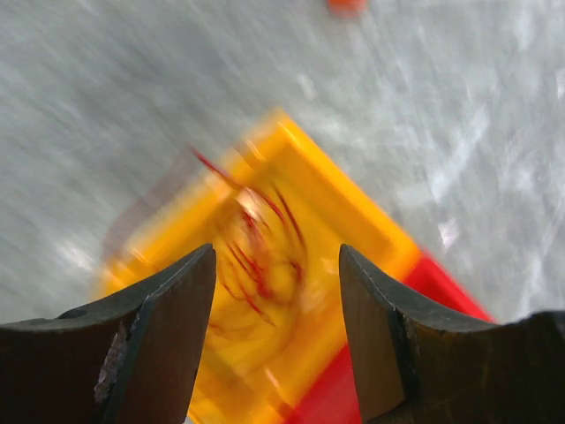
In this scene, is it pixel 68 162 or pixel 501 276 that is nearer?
pixel 68 162

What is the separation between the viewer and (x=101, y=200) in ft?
0.847

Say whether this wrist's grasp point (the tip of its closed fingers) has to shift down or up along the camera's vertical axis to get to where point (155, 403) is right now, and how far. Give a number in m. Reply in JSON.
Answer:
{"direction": "down", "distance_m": 0.029}

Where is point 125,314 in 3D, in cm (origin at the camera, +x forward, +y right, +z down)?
(7.6, -3.6, 2.3)

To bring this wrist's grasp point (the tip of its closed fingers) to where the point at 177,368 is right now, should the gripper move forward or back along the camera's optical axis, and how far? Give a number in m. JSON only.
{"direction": "back", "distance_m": 0.050}

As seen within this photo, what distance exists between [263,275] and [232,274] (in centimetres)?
2.3

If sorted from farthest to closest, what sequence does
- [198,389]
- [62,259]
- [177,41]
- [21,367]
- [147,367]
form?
[177,41]
[62,259]
[198,389]
[147,367]
[21,367]

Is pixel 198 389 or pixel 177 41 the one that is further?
pixel 177 41

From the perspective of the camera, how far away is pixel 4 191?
0.250m

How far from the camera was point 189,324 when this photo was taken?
0.363 ft

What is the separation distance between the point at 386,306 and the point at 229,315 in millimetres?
197

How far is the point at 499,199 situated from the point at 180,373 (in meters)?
0.300

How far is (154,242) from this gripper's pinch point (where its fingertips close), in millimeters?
82

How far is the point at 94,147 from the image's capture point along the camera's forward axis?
262 mm

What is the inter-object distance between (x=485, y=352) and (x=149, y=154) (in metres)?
0.266

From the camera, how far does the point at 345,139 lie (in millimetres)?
289

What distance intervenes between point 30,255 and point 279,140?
0.199 m

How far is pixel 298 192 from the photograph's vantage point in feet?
0.892

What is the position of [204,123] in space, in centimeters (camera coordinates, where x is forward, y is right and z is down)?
(27.5, -6.7, -6.9)

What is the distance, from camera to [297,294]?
26.7 centimetres

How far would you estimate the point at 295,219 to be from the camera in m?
0.272

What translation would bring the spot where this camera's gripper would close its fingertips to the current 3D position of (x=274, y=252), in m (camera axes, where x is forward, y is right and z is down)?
(0.119, -0.006, 0.014)

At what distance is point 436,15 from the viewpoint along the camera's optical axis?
313 millimetres

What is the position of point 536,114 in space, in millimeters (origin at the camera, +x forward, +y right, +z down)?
(316, 227, -88)

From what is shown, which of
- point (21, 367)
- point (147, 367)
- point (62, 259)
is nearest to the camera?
point (21, 367)

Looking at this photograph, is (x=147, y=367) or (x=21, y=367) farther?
(x=147, y=367)

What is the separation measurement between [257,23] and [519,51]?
0.244 meters
